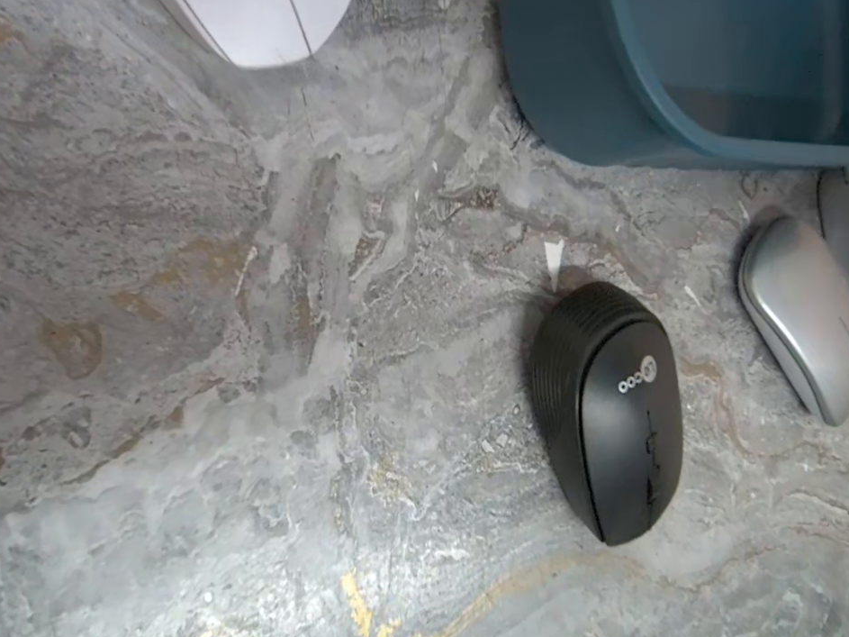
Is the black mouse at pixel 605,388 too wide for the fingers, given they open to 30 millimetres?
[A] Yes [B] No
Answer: A
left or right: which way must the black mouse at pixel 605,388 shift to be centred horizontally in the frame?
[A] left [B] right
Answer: A
